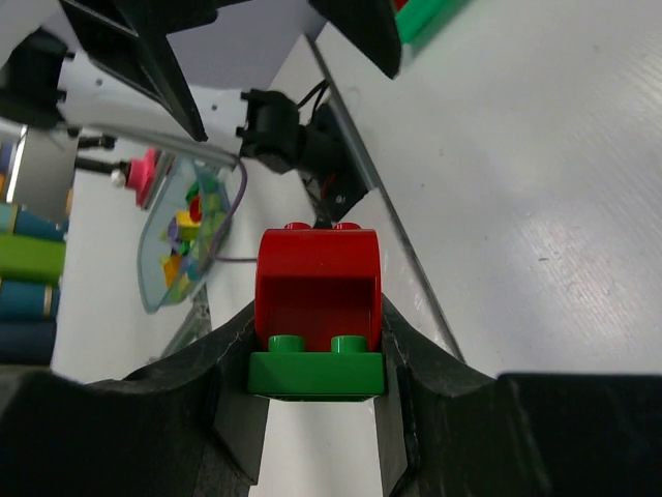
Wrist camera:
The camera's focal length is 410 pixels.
Q: Please compare the spot at (x=86, y=86) and the spot at (x=49, y=353) and say which is nearer to the camera.
A: the spot at (x=86, y=86)
Q: how far away is the spot at (x=612, y=254) from the spot at (x=88, y=250)
Use inches.
A: 89.6 in
Q: If you measured from the camera, would the spot at (x=612, y=254) or the spot at (x=84, y=165) be closer?
A: the spot at (x=612, y=254)
Q: Estimate the camera's range to the spot at (x=88, y=250). Use inches.
A: 80.0 in
Q: From this vantage point, how far off is the spot at (x=573, y=214) in inches?
A: 12.7 in
Q: Checking: how far is the spot at (x=472, y=295) from my camera right now in inches?
A: 15.1 in
Q: Please determine how far apart the spot at (x=49, y=353) and the spot at (x=86, y=86) are. Use inches.
A: 84.7 in
Q: The spot at (x=84, y=165) and the spot at (x=573, y=214): distance in inches?
A: 56.7 in
